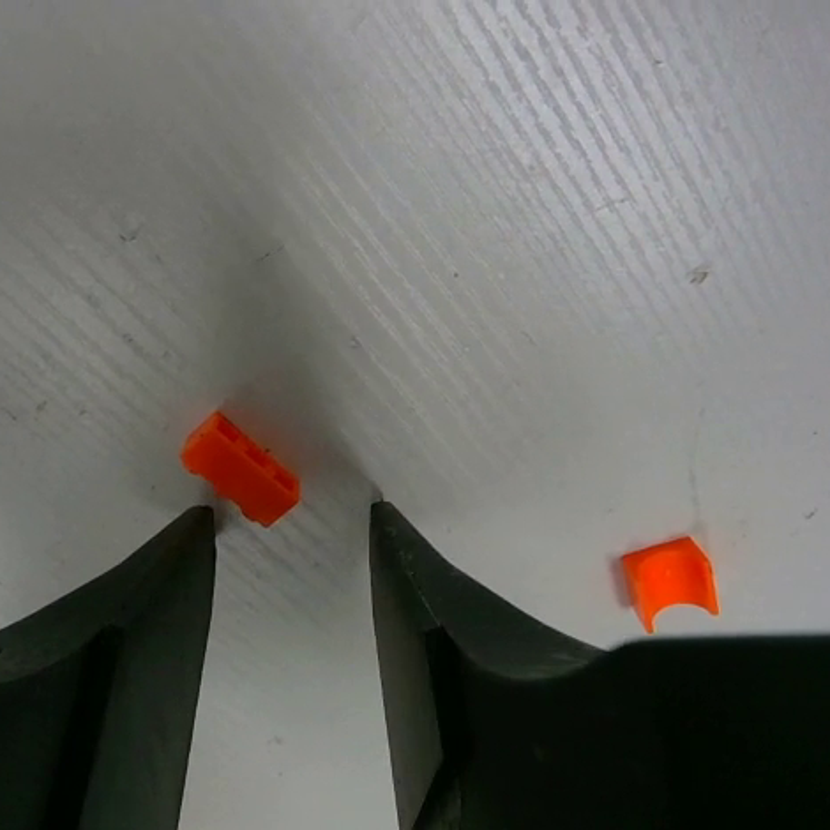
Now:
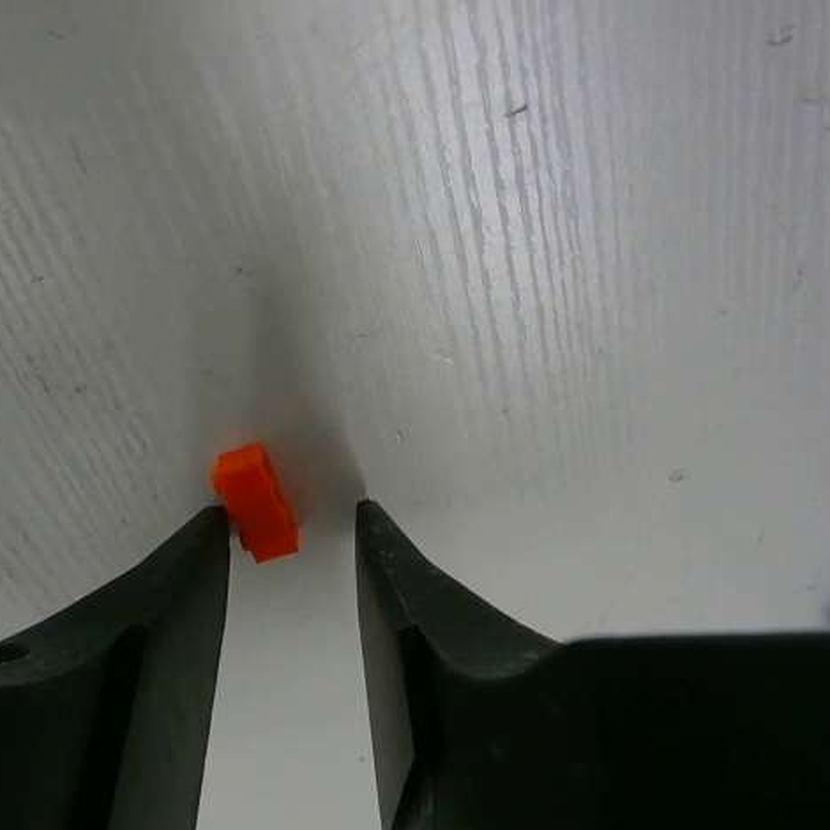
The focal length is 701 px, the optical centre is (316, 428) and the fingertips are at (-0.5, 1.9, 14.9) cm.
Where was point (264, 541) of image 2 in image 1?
[255, 504]
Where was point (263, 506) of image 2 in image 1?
[249, 474]
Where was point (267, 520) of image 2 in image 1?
[256, 486]
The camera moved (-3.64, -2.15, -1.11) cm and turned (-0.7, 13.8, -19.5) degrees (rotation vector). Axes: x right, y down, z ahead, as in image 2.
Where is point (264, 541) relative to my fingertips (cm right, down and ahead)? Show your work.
Same point in image 1: (255, 504)
Lens distortion: small
With the camera's turn undone = (255, 504) rotated by (0.7, -13.8, 19.5) degrees = (59, 444)
Parallax in x = 59 - 264 = -205 px
Pixels from centre = 59 - 316 = -257 px
Depth = (focal length × move right - pixels from centre × move ahead) / parallax = (701 × (-3.64) - (-257) × (-1.11)) / (-205) = (-2551.64 - 285.27) / (-205) = -2836.91 / (-205) = 13.8 cm
Right of the camera = (x - centre x) × depth / focal length = (264 - 316) × 13.8 / 701 = -1.0 cm
Down from the camera = (y - centre y) × depth / focal length = (541 - 428) × 13.8 / 701 = 2.2 cm
Offset = (right, down, depth) - fingertips = (-1.0, 2.2, 13.8) - (-0.5, 1.9, 14.9) = (-0.5, 0.3, -1.1) cm
Between the fingers? yes
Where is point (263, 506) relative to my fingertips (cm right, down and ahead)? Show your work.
Same point in image 1: (249, 474)
Lens distortion: small
With the camera's turn undone = (249, 474) rotated by (0.7, -13.8, 19.5) degrees = (64, 412)
Parallax in x = 64 - 263 = -199 px
Pixels from centre = 64 - 316 = -252 px
Depth = (focal length × move right - pixels from centre × move ahead) / parallax = (701 × (-3.64) - (-252) × (-1.11)) / (-199) = (-2551.64 - 279.72) / (-199) = -2831.36 / (-199) = 14.2 cm
Right of the camera = (x - centre x) × depth / focal length = (263 - 316) × 14.2 / 701 = -1.1 cm
Down from the camera = (y - centre y) × depth / focal length = (506 - 428) × 14.2 / 701 = 1.6 cm
Offset = (right, down, depth) - fingertips = (-1.1, 1.6, 14.2) - (-0.5, 1.9, 14.9) = (-0.6, -0.3, -0.7) cm
Between the fingers? yes
